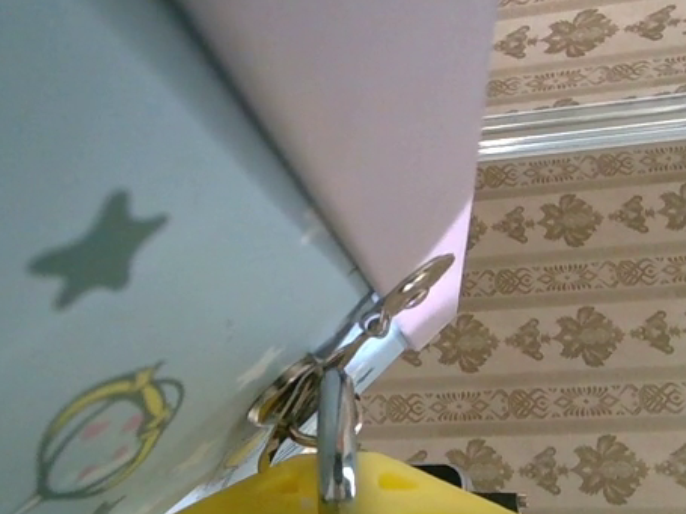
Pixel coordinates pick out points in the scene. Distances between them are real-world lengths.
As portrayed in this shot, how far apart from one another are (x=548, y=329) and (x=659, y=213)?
0.193 meters

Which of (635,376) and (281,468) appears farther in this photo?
(635,376)

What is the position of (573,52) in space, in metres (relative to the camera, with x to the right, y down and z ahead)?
(0.245, -0.218, 0.630)

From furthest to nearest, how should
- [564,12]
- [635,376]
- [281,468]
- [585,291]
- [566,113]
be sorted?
1. [566,113]
2. [585,291]
3. [635,376]
4. [564,12]
5. [281,468]

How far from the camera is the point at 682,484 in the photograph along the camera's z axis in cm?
59.0

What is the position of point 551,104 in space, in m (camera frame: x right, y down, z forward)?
(0.250, -0.183, 0.713)

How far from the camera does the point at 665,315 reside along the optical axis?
650 mm

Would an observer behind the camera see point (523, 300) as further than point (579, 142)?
No

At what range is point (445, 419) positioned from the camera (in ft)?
2.133

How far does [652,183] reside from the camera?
2.315 feet

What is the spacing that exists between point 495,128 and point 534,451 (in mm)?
382

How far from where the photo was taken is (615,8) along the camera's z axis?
1.886 feet

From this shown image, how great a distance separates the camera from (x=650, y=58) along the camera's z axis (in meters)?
0.640

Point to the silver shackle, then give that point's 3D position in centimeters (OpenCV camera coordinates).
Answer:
(333, 434), at (-0.1, 2.3, 7.6)

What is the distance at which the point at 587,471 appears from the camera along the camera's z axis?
23.95 inches

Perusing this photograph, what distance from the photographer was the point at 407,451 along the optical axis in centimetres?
64.5

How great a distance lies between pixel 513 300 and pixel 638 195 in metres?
0.198

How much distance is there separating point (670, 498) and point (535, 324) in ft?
0.707
